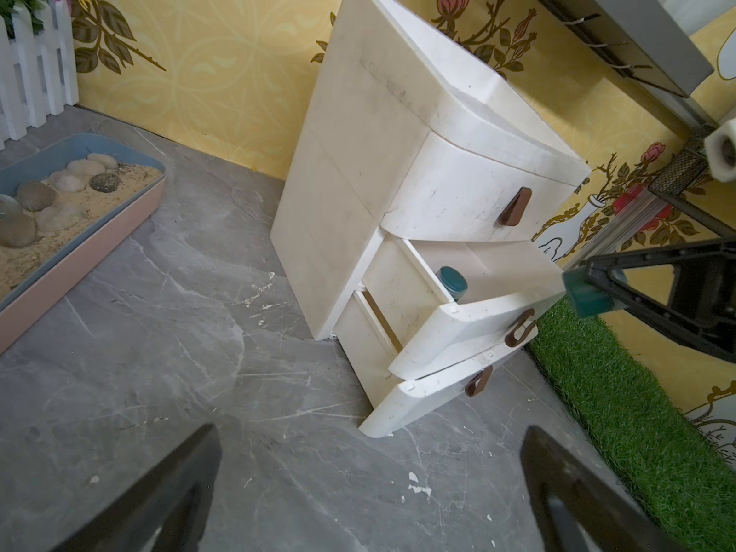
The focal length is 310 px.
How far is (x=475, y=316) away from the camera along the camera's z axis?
0.732ft

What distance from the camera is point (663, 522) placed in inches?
14.67

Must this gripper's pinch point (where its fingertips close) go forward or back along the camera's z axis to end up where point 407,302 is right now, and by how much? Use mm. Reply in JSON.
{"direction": "forward", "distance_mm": 161}

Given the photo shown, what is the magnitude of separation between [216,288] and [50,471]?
0.172 metres

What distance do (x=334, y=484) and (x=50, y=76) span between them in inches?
20.68

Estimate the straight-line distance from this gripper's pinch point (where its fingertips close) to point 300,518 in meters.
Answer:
0.182

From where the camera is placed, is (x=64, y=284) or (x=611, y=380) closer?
(x=64, y=284)

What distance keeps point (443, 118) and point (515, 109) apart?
0.963 ft

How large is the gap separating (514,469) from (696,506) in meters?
0.299

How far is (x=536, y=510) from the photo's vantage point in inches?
3.41

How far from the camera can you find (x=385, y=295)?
0.910 feet

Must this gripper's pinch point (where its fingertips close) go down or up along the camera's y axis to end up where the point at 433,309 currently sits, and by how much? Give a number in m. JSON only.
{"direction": "up", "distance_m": 0.025}

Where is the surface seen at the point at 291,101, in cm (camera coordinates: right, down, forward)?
(-12.0, -25.9, 48.0)

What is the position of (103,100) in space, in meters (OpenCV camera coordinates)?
(-0.387, -0.241, 0.441)

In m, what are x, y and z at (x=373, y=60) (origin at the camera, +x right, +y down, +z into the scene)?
(0.004, -0.160, 0.240)

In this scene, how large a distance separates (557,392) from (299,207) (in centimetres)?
45.2

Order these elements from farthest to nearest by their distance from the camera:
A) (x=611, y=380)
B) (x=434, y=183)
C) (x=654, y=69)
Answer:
(x=611, y=380) > (x=654, y=69) > (x=434, y=183)

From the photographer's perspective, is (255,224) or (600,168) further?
(600,168)

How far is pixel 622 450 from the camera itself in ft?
1.407

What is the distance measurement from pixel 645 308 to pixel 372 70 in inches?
10.07

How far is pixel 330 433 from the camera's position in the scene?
0.279 meters

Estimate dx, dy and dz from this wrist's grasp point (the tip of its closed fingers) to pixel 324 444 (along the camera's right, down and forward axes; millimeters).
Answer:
(-37, 88, 173)

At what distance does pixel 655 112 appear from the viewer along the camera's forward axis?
0.600 m

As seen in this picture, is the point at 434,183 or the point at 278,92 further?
the point at 278,92

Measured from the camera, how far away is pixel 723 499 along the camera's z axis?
0.453 m

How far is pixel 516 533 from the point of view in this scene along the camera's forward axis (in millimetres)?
294

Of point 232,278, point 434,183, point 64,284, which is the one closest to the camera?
point 434,183
